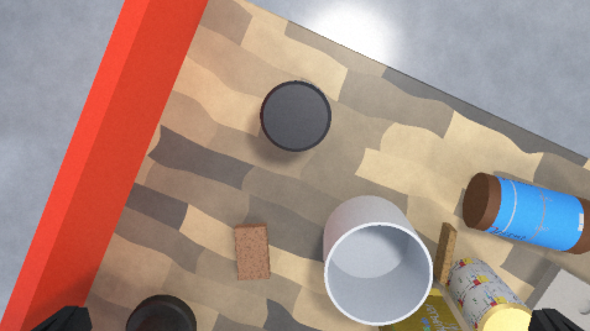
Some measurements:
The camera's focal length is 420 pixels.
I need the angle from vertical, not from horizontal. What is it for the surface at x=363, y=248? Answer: 90°
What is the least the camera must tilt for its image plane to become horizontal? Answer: 12°
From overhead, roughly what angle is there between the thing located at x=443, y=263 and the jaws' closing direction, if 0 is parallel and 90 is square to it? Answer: 81°
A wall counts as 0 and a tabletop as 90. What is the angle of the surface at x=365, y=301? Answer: 0°
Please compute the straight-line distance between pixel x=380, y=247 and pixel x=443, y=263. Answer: 8 centimeters
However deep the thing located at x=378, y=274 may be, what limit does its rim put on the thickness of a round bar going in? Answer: 11 centimeters
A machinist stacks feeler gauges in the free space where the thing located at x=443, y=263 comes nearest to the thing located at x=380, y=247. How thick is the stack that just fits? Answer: 4 centimeters
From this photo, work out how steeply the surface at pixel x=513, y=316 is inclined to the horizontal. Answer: 0°
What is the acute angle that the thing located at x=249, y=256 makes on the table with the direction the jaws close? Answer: 86°
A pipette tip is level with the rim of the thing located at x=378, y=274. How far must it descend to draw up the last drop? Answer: 10 centimeters
